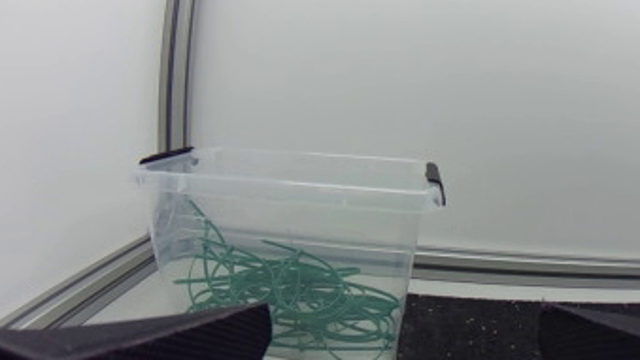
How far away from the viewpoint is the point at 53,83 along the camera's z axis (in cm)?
40.8

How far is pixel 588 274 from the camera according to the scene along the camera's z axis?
0.532 meters

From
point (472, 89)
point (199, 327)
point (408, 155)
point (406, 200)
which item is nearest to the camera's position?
point (199, 327)

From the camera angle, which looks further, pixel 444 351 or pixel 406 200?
pixel 444 351

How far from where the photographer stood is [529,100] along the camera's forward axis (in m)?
0.549

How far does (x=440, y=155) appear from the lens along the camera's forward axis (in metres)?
0.593

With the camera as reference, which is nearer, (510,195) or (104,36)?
(104,36)

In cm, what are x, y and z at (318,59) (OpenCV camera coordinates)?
(-0.7, -17.6, 60.9)

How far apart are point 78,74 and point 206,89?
0.239 metres

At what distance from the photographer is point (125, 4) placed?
509 mm

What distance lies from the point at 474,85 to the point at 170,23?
465 mm

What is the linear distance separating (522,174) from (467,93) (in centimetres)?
14.3

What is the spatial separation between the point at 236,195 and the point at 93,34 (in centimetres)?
31.6

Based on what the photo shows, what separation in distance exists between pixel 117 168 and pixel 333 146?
312mm

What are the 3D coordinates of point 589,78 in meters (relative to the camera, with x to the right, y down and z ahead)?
(0.384, -0.156, 0.520)

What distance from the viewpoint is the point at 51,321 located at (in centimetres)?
37.3

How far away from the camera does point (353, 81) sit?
60.3 cm

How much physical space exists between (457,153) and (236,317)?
1.783ft

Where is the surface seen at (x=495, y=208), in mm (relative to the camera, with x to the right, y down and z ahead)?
(255, 41, 587)

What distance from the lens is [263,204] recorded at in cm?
34.0

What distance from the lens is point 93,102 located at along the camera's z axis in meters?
0.483

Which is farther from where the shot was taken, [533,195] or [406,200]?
[533,195]

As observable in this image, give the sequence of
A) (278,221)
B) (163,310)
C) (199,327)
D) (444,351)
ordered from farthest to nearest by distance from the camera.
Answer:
(163,310) > (444,351) > (278,221) > (199,327)
